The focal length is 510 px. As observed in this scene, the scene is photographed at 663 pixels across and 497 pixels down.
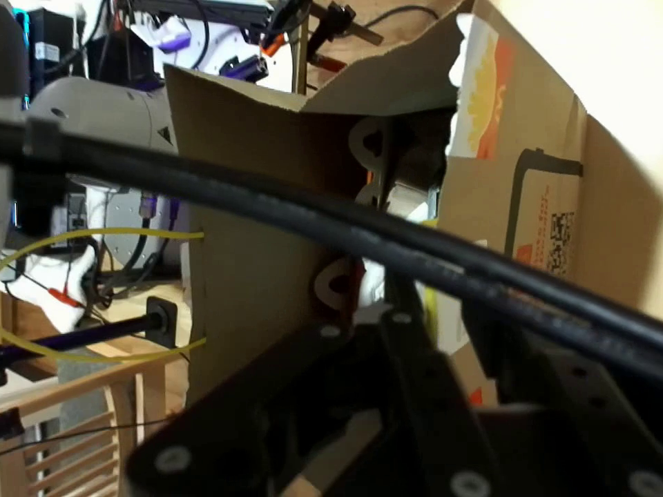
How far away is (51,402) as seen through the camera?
126.1 cm

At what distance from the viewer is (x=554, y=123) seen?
396 millimetres

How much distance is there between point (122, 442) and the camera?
4.857 feet

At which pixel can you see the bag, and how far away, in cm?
(549, 193), 41.3 cm

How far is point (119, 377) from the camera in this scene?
1451mm

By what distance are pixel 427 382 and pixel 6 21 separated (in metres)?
0.60

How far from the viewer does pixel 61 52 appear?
911 millimetres

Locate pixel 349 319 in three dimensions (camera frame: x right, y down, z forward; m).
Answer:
(0.017, 0.066, 0.472)

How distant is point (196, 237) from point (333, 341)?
234mm

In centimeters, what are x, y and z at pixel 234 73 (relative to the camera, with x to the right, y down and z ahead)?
(-14.1, -25.6, 74.6)

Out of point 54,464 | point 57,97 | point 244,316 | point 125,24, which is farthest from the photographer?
point 54,464

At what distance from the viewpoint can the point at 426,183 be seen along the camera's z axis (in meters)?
0.46

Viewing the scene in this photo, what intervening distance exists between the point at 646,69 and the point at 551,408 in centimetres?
53.5

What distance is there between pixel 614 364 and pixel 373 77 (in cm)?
20.2

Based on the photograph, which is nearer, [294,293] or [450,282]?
[450,282]

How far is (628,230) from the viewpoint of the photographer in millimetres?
517

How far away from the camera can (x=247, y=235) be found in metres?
0.37

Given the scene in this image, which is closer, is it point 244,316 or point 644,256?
point 244,316
